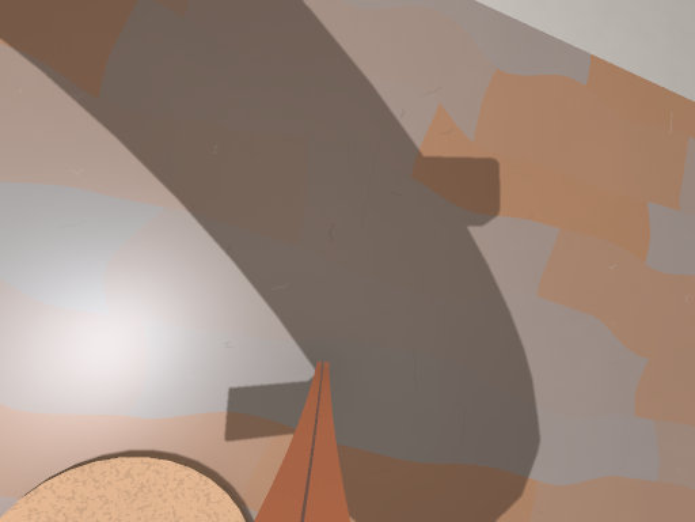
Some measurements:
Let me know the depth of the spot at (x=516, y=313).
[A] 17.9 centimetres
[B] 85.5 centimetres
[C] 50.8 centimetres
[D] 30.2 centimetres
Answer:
[A] 17.9 centimetres
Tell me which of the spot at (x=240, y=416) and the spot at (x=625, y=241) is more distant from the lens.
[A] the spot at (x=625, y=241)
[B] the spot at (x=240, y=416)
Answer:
[A] the spot at (x=625, y=241)
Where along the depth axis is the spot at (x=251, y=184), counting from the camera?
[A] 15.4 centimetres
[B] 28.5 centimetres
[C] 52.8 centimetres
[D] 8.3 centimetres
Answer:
[A] 15.4 centimetres
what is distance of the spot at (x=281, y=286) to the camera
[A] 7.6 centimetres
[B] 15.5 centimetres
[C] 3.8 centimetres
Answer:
[B] 15.5 centimetres
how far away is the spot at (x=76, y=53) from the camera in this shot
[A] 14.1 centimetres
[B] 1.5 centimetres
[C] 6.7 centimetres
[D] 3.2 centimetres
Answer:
[A] 14.1 centimetres
